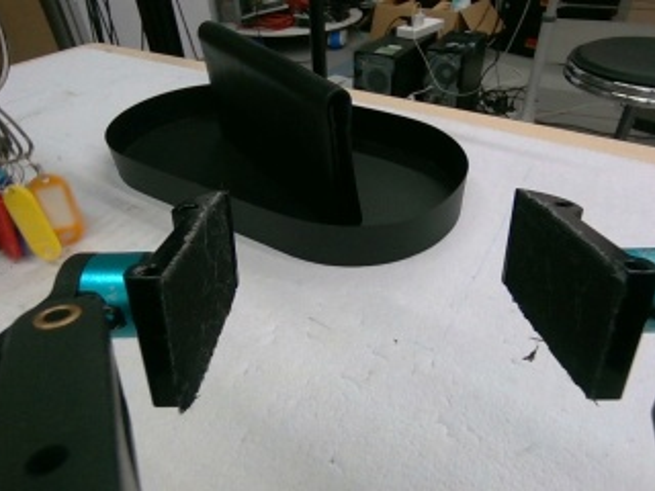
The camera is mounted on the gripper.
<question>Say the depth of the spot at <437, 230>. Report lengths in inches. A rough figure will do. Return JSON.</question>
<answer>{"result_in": 10}</answer>
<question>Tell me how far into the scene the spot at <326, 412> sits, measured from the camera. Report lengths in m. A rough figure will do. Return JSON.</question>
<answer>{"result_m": 0.19}</answer>
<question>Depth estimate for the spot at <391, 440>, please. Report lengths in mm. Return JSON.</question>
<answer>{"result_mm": 177}</answer>
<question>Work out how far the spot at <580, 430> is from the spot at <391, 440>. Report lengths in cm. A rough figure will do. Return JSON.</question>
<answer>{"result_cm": 8}</answer>
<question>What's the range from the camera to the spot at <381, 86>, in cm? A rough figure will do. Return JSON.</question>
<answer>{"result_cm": 163}</answer>
